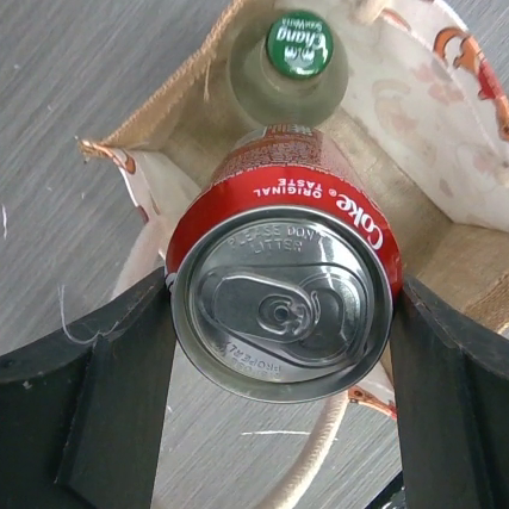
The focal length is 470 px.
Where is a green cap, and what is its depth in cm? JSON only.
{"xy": [299, 39], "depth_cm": 18.2}
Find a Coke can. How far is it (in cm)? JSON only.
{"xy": [283, 259], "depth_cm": 10.9}
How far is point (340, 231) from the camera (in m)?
0.109
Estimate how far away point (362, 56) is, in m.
0.267
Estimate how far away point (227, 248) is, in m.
0.109
